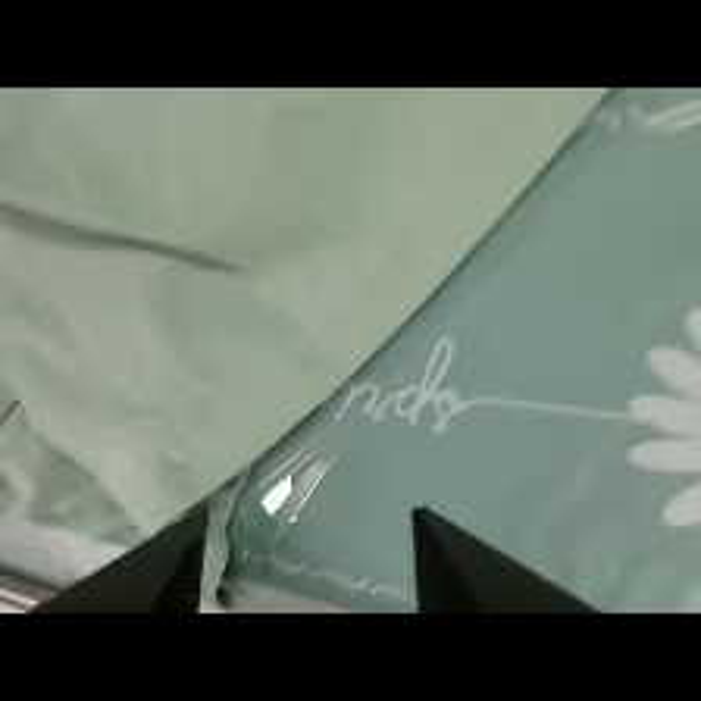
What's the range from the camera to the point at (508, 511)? 313 millimetres.
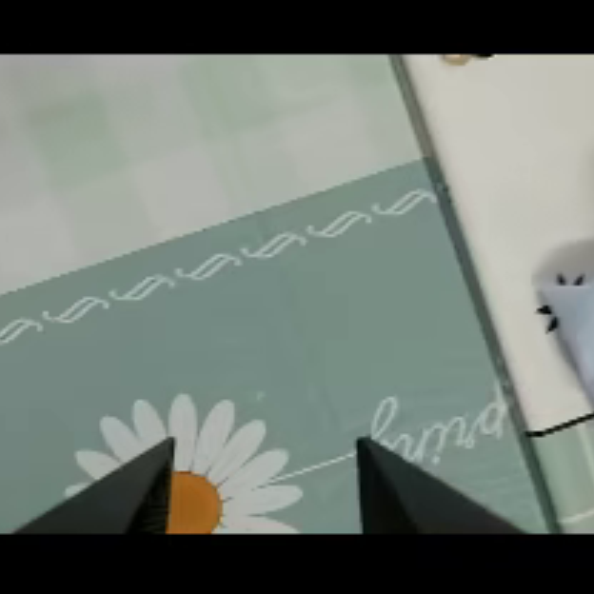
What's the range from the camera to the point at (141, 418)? 335 millimetres.
